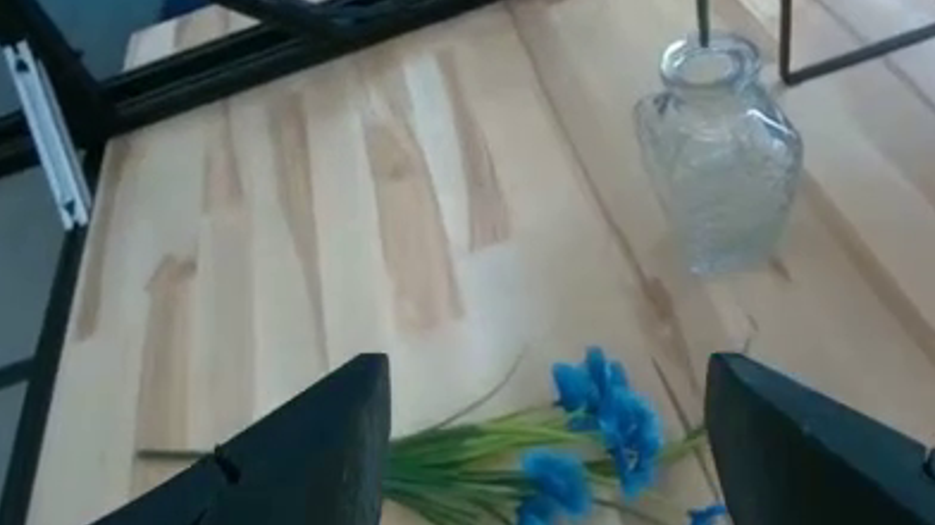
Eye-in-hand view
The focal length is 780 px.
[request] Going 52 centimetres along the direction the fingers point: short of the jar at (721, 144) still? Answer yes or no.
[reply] no
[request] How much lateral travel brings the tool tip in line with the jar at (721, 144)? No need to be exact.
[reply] right 4 inches
